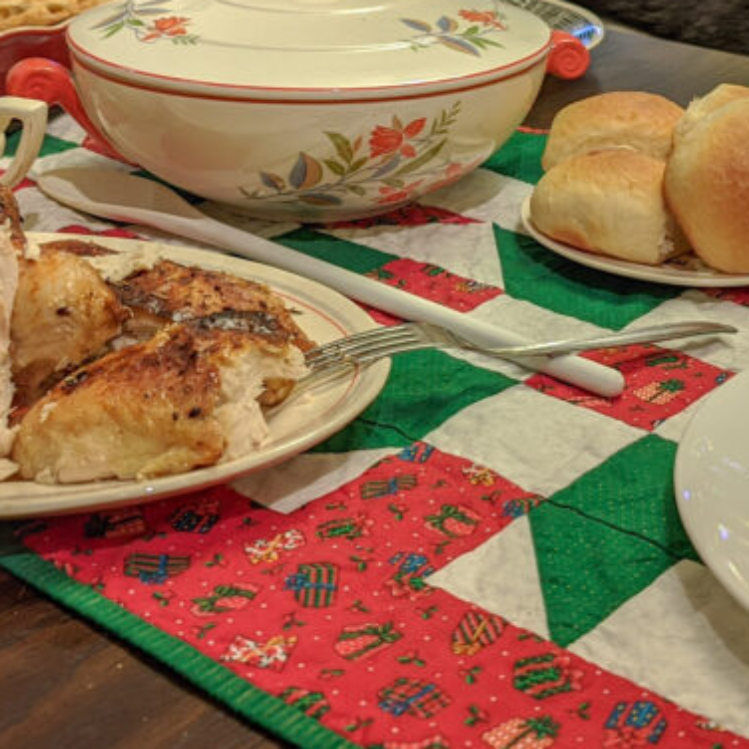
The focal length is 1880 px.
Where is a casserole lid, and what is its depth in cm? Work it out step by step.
Pixel: (307, 28)
Edge pixels: (72, 32), (548, 28)
Size in pixels = sqrt((548 - 72)^2 + (32 - 28)^2) = 476 px
Actual size ≈ 23.2 cm
Depth = focal length * actual size / size in pixels = 1880 * 23.2 / 476 = 91.6 cm
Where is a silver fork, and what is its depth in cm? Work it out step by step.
Pixel: (443, 337)
Edge pixels: (307, 357), (732, 329)
Size in pixels = sqrt((732 - 307)^2 + (357 - 329)^2) = 426 px
Actual size ≈ 16.0 cm
Depth = focal length * actual size / size in pixels = 1880 * 16.0 / 426 = 70.6 cm
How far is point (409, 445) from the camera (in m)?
0.714
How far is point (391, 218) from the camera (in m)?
0.944
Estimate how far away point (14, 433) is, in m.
0.648
